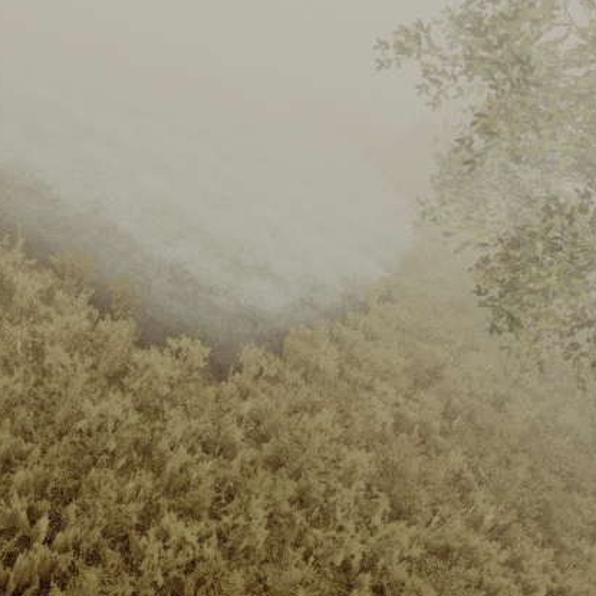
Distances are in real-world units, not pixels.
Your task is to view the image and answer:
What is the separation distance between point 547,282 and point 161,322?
18.2ft

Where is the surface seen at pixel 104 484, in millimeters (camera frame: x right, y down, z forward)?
(-1672, 1581, 3897)

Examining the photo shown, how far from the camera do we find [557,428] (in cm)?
894

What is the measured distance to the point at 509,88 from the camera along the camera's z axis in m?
6.05

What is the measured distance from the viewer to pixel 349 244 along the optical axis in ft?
47.5

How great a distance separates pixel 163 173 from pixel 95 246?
5.97m

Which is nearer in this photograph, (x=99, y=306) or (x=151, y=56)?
(x=99, y=306)

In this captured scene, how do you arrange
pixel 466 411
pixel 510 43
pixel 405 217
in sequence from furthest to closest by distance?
pixel 405 217, pixel 466 411, pixel 510 43

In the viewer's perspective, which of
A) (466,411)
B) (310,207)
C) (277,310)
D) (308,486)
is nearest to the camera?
(308,486)

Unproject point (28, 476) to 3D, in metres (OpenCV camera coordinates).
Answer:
(-2.40, 1.56, 3.94)

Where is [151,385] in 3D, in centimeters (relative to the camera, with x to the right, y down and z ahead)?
(-178, 103, 545)

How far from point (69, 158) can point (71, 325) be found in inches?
303

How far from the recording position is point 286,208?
607 inches

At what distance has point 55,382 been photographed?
4871 mm

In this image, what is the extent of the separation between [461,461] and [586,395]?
4.68 m

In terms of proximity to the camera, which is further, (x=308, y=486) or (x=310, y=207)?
(x=310, y=207)

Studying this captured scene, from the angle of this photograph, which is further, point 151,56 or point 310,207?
point 151,56

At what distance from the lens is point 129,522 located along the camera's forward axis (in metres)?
4.03

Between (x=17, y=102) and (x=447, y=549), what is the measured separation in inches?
613

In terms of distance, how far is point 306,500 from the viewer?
18.0 ft

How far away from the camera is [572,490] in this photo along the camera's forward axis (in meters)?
7.96
